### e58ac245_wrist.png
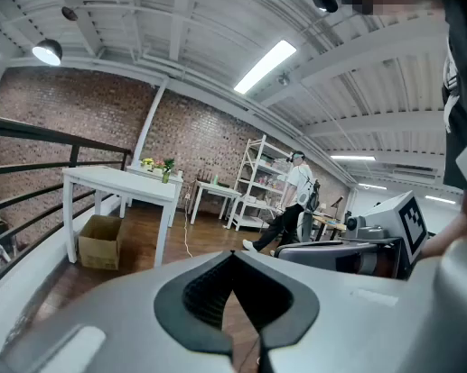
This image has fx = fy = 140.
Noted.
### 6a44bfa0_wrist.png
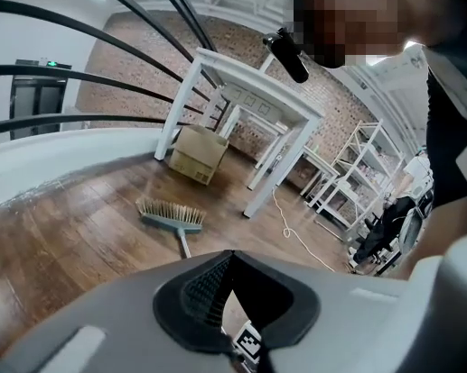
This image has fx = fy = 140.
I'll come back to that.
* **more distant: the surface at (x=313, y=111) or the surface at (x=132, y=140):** The surface at (x=132, y=140)
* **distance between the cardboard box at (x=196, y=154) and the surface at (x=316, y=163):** 155 cm
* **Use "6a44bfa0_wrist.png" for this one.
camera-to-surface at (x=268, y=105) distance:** 74 cm
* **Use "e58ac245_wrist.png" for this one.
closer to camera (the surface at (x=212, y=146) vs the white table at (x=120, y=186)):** The white table at (x=120, y=186)
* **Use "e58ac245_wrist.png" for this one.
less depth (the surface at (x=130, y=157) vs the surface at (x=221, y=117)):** The surface at (x=130, y=157)
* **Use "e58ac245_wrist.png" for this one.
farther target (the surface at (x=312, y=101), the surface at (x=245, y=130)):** The surface at (x=245, y=130)
